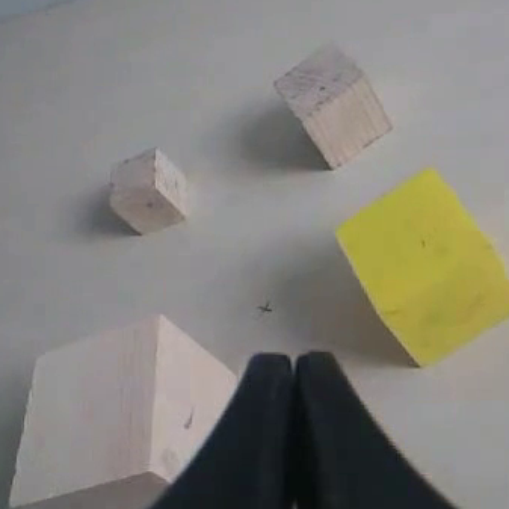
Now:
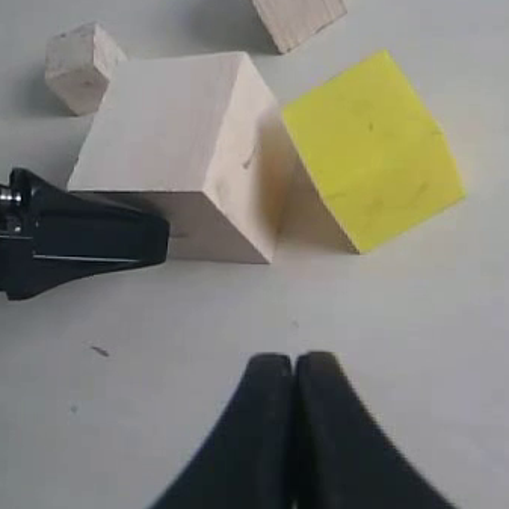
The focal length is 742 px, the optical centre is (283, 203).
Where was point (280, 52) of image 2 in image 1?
[330, 167]
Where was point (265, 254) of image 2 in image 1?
hidden
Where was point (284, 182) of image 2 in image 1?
[341, 295]
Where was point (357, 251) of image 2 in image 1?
[417, 365]
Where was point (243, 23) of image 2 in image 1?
[294, 141]
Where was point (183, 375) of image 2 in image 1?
hidden
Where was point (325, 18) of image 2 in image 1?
[372, 135]
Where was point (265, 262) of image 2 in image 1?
hidden
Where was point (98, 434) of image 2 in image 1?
out of view
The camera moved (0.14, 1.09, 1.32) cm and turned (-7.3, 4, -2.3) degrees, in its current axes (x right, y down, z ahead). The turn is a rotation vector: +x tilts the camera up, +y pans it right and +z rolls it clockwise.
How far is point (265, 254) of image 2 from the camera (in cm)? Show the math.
Same point in image 1: hidden, so can't triangulate
Depth by eye ≈ 39.5 cm
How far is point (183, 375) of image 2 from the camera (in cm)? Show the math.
Same point in image 1: hidden, so can't triangulate
Depth by eye ≈ 38.9 cm
